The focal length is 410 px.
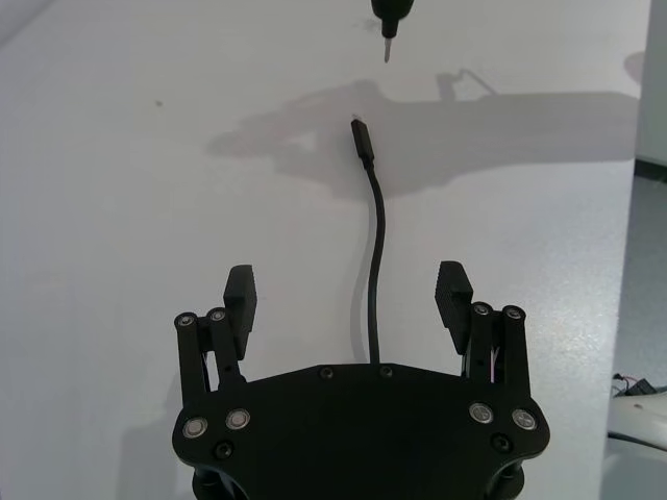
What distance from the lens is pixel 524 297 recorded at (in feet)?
0.834

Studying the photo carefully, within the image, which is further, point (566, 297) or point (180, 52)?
point (180, 52)

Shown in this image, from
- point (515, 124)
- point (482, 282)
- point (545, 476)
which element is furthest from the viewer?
point (515, 124)

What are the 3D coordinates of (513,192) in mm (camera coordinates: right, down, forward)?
(129, -42, 291)

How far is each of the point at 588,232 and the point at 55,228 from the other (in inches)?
14.54

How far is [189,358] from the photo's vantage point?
143mm

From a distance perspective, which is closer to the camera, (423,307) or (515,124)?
(423,307)

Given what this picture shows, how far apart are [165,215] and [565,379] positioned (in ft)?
0.905

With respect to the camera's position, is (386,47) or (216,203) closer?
(216,203)

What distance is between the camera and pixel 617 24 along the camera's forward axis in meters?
0.382

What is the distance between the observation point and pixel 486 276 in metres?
0.261

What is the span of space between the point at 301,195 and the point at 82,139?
0.187 meters

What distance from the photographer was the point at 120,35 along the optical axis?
1.266ft

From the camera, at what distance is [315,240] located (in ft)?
0.915

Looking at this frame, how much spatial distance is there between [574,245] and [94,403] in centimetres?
31.3

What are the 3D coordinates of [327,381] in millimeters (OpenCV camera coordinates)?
(-1, 37, 118)

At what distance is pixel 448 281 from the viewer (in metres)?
0.169

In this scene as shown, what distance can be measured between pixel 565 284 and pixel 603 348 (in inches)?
1.67

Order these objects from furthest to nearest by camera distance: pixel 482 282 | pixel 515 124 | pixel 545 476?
1. pixel 515 124
2. pixel 482 282
3. pixel 545 476

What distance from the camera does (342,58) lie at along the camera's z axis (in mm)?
362

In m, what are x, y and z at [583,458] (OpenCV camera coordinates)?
(0.131, 0.109, 0.213)

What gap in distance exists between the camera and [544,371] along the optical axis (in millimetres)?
233

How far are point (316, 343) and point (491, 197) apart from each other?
15.9 centimetres
